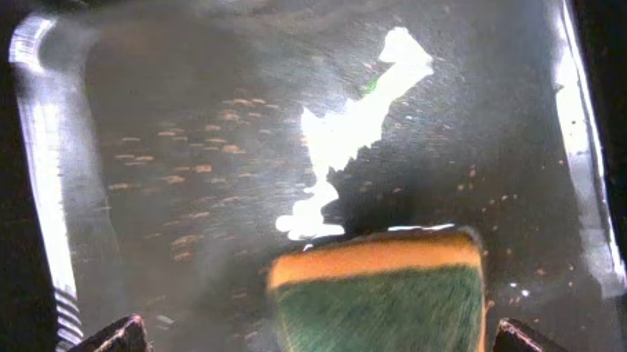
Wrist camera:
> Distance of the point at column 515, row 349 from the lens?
About 0.083 m.
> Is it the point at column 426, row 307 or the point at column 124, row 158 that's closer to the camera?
The point at column 426, row 307.
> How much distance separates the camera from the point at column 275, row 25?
About 0.140 m.
